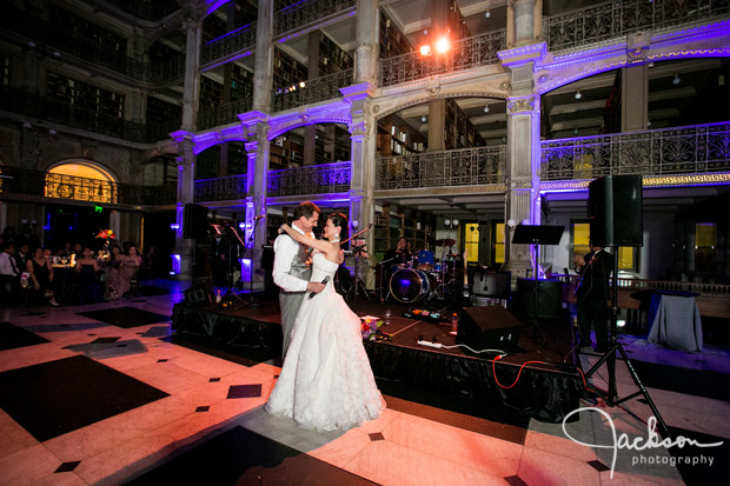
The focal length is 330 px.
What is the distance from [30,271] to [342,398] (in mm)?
9068

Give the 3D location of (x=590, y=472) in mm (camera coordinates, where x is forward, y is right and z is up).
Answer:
(2312, 1583, -1612)

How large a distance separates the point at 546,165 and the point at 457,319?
4.96m

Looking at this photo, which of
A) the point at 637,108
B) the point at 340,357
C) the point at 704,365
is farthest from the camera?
the point at 637,108

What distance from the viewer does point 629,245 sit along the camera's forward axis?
3.20 metres

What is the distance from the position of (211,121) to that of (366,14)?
750 cm

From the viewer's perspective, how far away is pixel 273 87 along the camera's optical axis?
39.2 feet

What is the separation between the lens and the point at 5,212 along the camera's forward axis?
12031mm

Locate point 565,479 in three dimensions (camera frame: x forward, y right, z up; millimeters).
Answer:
(2230, 1359, -1602)

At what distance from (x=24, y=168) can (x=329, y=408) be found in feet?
53.4

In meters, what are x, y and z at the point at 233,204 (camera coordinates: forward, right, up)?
(12.18, -4.85, 1.44)

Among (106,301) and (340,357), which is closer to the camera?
(340,357)

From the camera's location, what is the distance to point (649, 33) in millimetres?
6605

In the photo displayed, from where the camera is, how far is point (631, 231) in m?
3.18

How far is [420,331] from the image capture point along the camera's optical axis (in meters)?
4.63

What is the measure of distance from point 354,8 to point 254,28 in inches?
174

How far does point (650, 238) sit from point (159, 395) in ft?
42.0

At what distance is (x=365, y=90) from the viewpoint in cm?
927

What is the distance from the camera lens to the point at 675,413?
3.19 meters

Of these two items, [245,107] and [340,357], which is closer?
[340,357]

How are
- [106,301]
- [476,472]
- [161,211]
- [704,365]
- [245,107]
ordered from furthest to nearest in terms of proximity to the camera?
[161,211]
[245,107]
[106,301]
[704,365]
[476,472]

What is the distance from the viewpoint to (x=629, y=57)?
6.92 meters

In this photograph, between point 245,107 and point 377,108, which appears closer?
point 377,108
